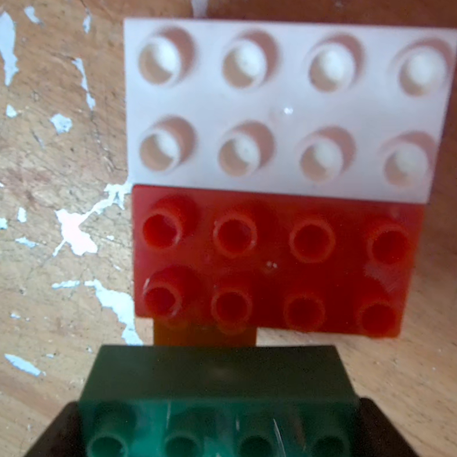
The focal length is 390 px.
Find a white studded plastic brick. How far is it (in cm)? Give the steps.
Pixel: (299, 110)
Opposite edges: (126, 102), (444, 116)
Size in pixels = sqrt((444 - 126)^2 + (116 - 102)^2) = 318 px
Physical size: about 6.6 cm
Distance from the camera = focal length * physical size / size in pixels = 390 * 6.6 / 318 = 8.1 cm
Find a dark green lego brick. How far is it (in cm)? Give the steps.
Pixel: (211, 429)
Opposite edges: (83, 434), (352, 435)
Size in pixels = sqrt((352 - 83)^2 + (435 - 434)^2) = 269 px
Physical size: about 5.7 cm
Distance from the camera = focal length * physical size / size in pixels = 390 * 5.7 / 269 = 8.3 cm
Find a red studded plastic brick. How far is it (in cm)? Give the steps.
Pixel: (241, 259)
Opposite edges: (134, 255), (410, 274)
Size in pixels = sqrt((410 - 134)^2 + (274 - 255)^2) = 277 px
Physical size: about 6.2 cm
Distance from the camera = focal length * physical size / size in pixels = 390 * 6.2 / 277 = 8.7 cm
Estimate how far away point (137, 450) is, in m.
0.085
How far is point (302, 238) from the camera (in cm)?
8.5
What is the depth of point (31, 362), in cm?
15.1
